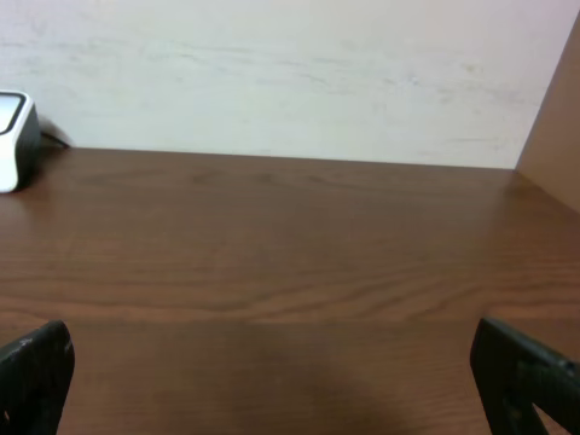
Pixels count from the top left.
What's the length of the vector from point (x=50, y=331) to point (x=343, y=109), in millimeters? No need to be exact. The actual distance between point (x=50, y=331) and point (x=343, y=109) is close to 535 mm.
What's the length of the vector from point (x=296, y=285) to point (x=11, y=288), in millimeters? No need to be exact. The actual distance between point (x=296, y=285) and point (x=11, y=288) is close to 237 mm.
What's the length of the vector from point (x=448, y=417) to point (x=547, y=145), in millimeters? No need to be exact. The actual distance between point (x=448, y=417) and point (x=547, y=145) is close to 496 mm.
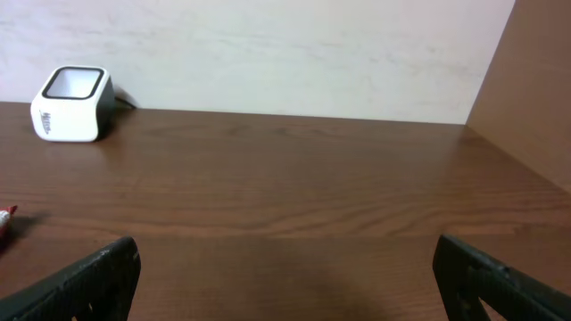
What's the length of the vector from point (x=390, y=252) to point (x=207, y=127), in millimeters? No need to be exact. The actual distance between point (x=390, y=252) and point (x=207, y=127) is close to 363 mm.
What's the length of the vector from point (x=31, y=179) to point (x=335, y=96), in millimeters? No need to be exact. The actual distance between point (x=31, y=179) and point (x=335, y=96) is close to 497 mm.
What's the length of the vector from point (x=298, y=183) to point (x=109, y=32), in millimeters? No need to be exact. The actual distance between point (x=298, y=183) and point (x=109, y=32) is close to 413 mm.
